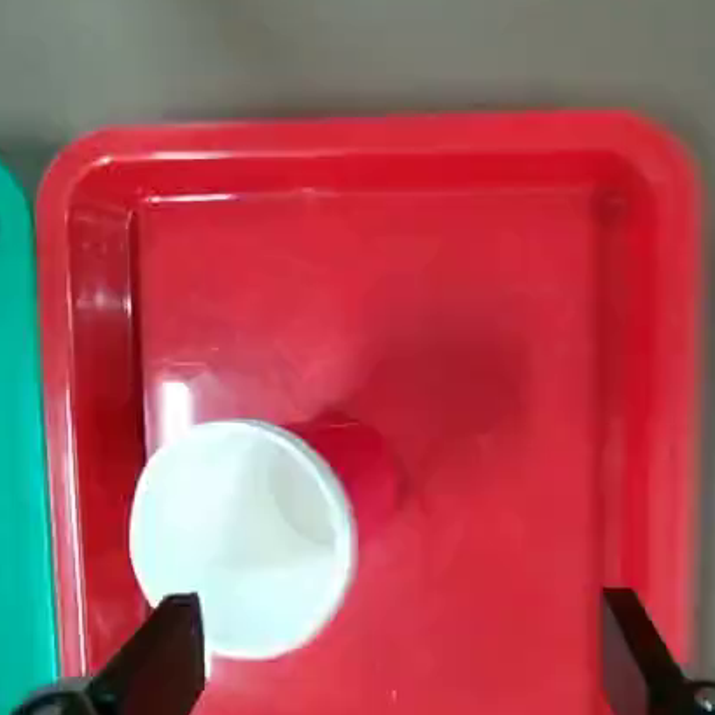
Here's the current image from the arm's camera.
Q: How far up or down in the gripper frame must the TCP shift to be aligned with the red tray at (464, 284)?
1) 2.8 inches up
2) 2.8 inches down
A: 1
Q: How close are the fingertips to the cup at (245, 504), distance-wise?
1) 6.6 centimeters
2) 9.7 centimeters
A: 1
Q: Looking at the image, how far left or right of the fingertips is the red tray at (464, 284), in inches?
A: 0.6 inches to the right
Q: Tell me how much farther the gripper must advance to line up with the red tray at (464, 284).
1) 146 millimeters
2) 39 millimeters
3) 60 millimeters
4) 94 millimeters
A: 1
